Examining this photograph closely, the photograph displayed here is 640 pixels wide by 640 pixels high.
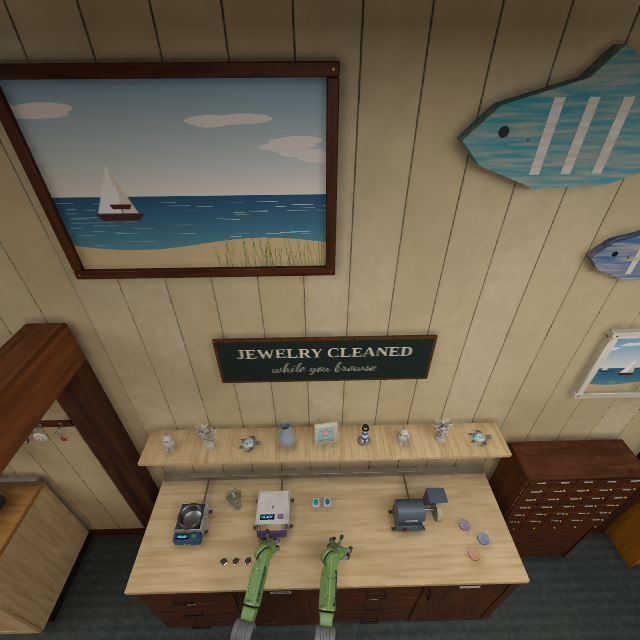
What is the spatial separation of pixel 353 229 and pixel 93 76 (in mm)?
958

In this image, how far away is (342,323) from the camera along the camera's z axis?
1687mm

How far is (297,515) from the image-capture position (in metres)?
2.227

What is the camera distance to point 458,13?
1.017m

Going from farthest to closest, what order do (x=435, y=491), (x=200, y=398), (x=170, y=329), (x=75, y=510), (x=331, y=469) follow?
(x=75, y=510)
(x=331, y=469)
(x=435, y=491)
(x=200, y=398)
(x=170, y=329)

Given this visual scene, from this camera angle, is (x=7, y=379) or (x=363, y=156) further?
(x=7, y=379)

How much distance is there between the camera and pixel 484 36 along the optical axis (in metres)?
1.050

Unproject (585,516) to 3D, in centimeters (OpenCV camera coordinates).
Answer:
(177.5, 131.4, 234.9)

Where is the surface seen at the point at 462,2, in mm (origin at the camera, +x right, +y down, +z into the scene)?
(407, -906, 1003)

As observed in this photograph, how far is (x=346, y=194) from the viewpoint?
1321 millimetres

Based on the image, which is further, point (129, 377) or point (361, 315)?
point (129, 377)

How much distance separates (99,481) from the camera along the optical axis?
97.80 inches

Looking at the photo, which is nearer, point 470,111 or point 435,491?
point 470,111

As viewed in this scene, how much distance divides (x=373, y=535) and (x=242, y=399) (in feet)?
3.789

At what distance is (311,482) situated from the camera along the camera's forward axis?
239.8cm

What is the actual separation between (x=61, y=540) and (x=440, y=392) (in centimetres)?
292.7

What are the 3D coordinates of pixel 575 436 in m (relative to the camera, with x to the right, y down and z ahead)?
(1.662, 0.758, 2.286)

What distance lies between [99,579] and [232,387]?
7.172 feet

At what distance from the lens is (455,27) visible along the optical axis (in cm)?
103.6

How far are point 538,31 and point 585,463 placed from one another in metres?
2.253

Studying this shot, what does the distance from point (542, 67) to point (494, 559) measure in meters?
2.380

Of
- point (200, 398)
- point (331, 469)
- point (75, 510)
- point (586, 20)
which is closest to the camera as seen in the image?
point (586, 20)

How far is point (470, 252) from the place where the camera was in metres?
1.476
